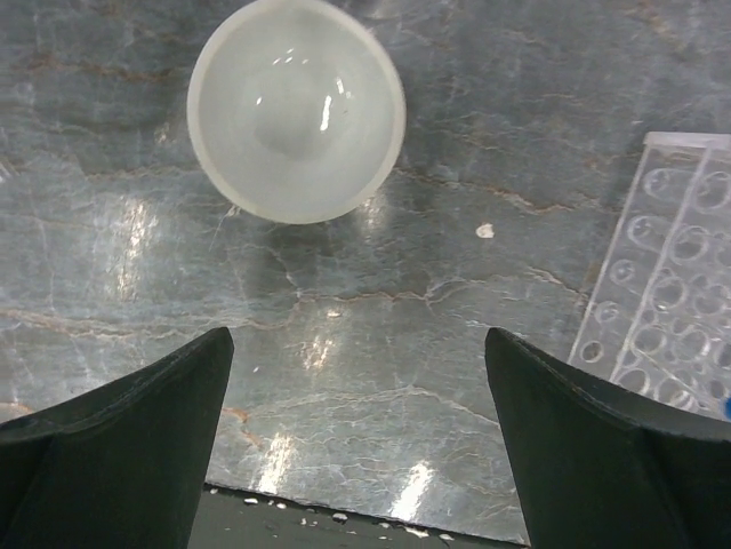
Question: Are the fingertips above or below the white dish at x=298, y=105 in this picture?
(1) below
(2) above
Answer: (1) below

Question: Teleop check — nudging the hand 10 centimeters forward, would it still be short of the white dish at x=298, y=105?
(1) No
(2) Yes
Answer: (1) No

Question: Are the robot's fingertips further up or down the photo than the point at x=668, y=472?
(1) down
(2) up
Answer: (2) up

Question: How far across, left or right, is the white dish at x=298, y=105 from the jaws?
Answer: 0.7 inches to the left

